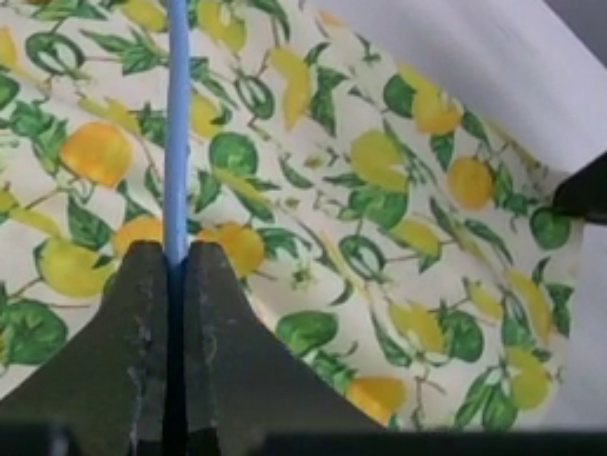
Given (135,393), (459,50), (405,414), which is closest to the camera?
(135,393)

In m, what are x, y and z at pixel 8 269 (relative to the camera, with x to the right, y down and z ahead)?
(-0.083, 0.011, 0.254)

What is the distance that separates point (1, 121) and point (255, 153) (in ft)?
0.334

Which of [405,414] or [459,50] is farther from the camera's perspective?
[459,50]

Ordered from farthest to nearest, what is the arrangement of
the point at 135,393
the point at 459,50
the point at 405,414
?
the point at 459,50 → the point at 405,414 → the point at 135,393

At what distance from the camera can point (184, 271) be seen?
0.130 m

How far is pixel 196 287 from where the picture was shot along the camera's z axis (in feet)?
0.398

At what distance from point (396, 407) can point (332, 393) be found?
241 millimetres

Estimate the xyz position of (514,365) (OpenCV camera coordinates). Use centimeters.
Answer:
(7.7, 5.0, 36.0)

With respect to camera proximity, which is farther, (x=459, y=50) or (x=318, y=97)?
(x=459, y=50)

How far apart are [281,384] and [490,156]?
34.0cm

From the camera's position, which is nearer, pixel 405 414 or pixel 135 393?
pixel 135 393

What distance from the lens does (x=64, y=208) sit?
25.9cm

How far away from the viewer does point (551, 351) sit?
0.377 meters

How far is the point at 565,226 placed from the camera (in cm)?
41.5

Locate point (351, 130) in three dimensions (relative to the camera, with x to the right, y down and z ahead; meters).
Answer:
(0.019, -0.041, 0.383)

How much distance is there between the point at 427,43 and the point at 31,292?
288mm

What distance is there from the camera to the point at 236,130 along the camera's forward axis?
1.109ft

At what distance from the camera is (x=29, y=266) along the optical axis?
258 mm

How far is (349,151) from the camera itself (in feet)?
1.228

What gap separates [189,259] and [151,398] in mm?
49

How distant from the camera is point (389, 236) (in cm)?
35.4

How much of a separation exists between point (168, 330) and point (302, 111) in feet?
0.881
